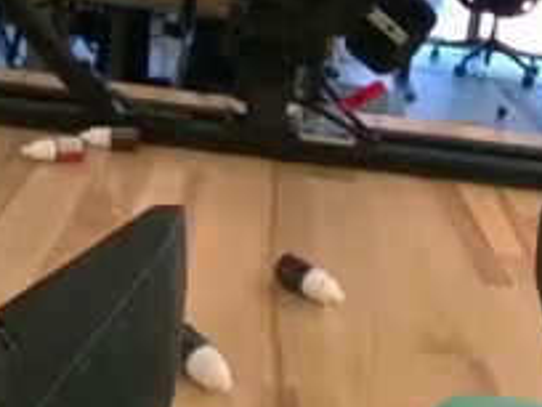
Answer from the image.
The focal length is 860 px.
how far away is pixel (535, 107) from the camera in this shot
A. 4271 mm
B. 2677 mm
A
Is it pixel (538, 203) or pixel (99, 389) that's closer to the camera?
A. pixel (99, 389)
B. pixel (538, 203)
A
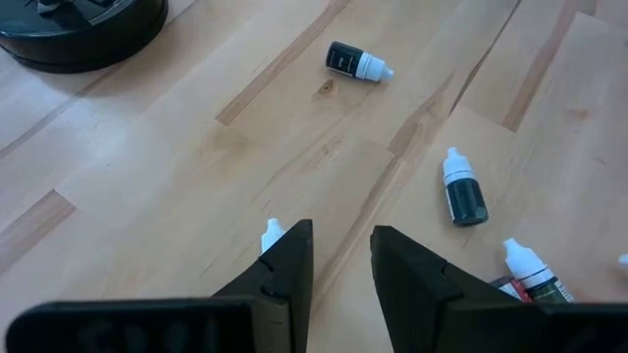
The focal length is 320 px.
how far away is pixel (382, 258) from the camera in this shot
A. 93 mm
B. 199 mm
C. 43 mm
A
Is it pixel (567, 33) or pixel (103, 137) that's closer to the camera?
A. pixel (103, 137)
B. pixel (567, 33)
A
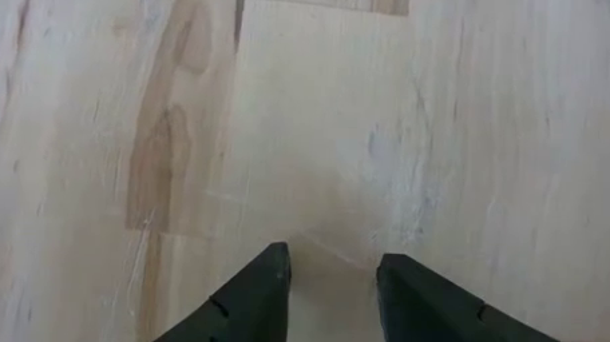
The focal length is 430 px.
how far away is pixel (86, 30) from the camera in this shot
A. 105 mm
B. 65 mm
A
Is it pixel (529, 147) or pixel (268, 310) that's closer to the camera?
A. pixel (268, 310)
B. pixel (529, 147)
A
